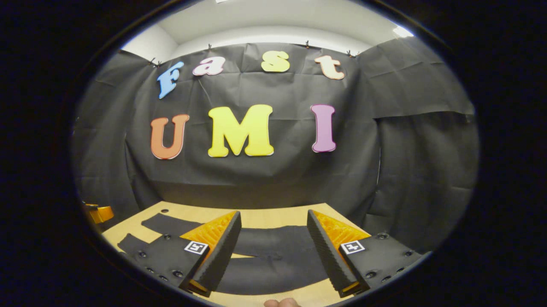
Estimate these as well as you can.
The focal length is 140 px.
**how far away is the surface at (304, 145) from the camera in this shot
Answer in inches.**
27.8 inches.

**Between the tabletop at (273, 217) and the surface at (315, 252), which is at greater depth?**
The tabletop at (273, 217).

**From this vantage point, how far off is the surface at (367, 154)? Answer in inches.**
29.4 inches.

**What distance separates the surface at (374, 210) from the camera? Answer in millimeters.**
736 millimeters.

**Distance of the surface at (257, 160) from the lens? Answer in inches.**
27.4 inches.

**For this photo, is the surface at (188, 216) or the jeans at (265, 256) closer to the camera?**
The jeans at (265, 256).

